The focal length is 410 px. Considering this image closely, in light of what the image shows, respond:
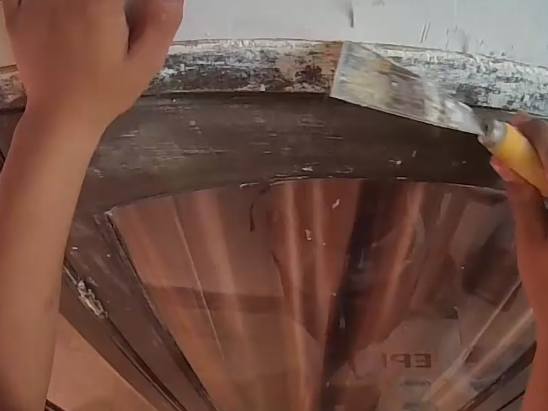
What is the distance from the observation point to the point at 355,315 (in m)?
1.075

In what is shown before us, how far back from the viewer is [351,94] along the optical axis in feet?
0.605

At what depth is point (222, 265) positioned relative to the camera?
2.660 feet

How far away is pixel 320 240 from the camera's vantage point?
719 mm

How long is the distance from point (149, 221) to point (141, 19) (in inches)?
21.72

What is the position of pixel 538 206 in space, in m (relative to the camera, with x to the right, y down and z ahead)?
(0.159, -0.001, 0.212)

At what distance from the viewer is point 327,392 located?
5.015ft

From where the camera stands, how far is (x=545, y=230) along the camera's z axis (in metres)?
0.210

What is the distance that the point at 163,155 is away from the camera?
30.9 cm

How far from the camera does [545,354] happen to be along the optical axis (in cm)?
23.9

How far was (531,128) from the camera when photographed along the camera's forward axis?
7.82 inches

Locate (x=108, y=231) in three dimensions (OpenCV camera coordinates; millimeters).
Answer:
(-170, 25, 400)

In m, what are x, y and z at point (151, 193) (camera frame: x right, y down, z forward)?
(-0.104, -0.011, 0.341)
